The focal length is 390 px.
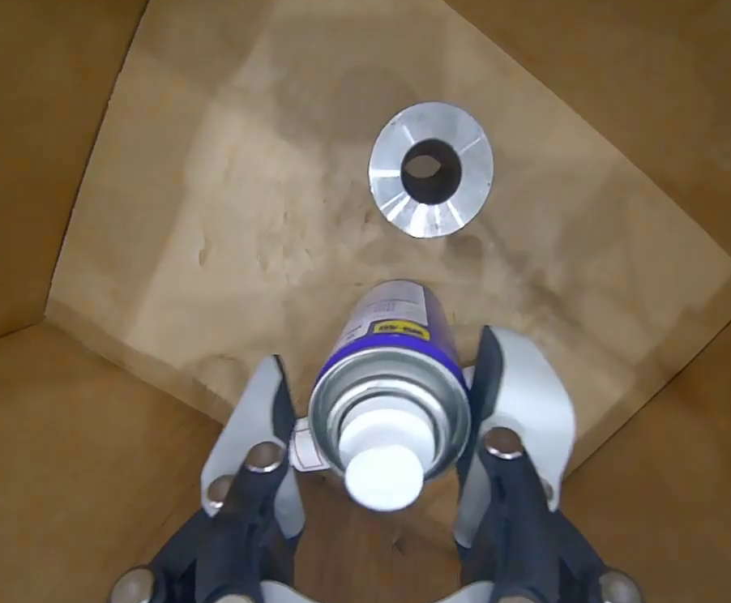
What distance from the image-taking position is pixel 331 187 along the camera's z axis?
0.578 ft

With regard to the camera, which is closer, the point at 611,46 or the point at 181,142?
the point at 611,46

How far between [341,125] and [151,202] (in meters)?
0.092

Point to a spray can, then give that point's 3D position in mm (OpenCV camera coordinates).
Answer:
(394,406), at (6, 24, 85)

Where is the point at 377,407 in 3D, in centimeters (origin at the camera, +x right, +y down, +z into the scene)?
(0.2, 2.4, 8.5)

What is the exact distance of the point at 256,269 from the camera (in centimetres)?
18.8

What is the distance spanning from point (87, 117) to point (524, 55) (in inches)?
7.00

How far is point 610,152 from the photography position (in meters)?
0.162

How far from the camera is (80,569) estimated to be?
128mm

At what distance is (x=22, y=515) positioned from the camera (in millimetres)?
133

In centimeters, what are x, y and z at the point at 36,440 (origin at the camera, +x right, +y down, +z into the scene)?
(-13.2, 5.6, 15.6)

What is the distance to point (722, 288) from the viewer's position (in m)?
0.168

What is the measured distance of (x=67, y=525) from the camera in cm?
13.7

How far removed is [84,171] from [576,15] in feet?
0.667

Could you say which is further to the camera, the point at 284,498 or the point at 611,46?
the point at 611,46

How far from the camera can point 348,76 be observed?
16.5 cm

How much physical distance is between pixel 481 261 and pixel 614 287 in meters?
0.065

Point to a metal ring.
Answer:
[429, 178]
